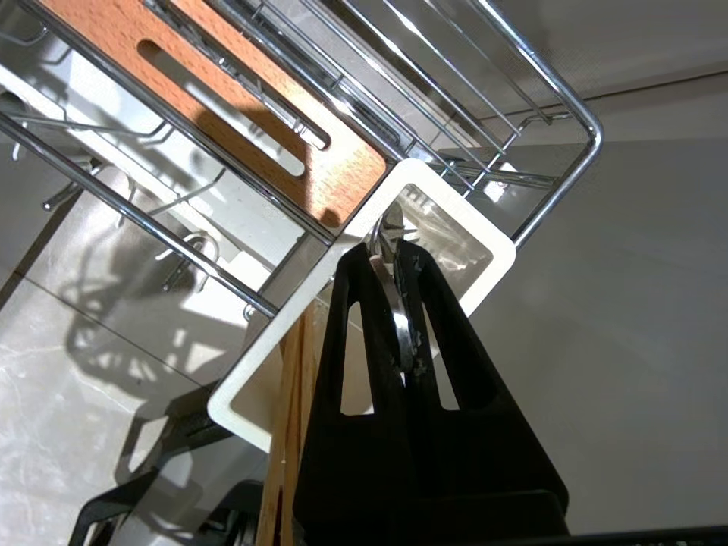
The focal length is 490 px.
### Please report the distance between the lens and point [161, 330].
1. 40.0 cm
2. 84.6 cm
2. 84.6 cm

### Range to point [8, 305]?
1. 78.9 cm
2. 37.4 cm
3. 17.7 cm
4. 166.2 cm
1. 78.9 cm

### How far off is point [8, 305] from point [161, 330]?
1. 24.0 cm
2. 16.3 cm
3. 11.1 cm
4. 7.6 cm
1. 24.0 cm

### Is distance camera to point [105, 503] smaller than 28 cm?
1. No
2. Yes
1. No

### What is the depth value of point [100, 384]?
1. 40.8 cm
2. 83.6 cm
2. 83.6 cm

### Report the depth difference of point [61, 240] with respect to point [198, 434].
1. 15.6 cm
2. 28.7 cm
1. 15.6 cm

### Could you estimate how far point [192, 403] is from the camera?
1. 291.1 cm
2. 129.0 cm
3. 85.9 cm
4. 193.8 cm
3. 85.9 cm

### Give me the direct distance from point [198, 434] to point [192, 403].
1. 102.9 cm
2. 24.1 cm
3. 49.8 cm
2. 24.1 cm

